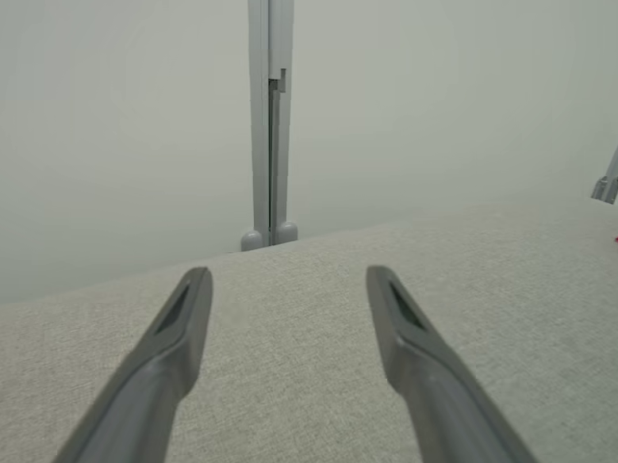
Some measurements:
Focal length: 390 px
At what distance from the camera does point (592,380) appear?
9.2 inches
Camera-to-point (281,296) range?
12.0 inches
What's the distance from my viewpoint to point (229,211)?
25.8 inches
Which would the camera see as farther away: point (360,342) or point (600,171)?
Point (600,171)
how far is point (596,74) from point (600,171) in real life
12.0 inches
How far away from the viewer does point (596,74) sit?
35.7 inches
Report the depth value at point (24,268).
21.0 inches
